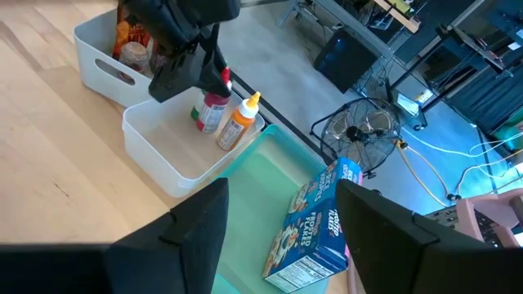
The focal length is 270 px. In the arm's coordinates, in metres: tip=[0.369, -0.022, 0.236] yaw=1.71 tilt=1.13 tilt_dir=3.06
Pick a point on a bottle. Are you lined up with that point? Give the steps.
Bottle: at (209, 110)
Where the gripper would land if lowered straight down: below the picture
Gap right in the picture ≈ -0.007 m
Gap up in the picture ≈ 0.244 m
Picture right, in the arm's axes = (cos(yaw), sin(yaw)) = (cos(1.71), sin(1.71)) = (-0.139, 0.990)
Picture up, in the arm's axes = (-sin(yaw), cos(yaw)) = (-0.990, -0.139)
Move = gap right × picture right + gap up × picture up = -0.007 × (-0.139, 0.990) + 0.244 × (-0.990, -0.139) = (-0.241, -0.041) m
Goal = tip + move = (0.369, -0.022) + (-0.241, -0.041) = (0.128, -0.063) m
Length of the move = √((-0.241)² + (-0.041)²) = 0.244 m
Lined up (within 0.02 m)? 0.244 ≥ 0.02, so no
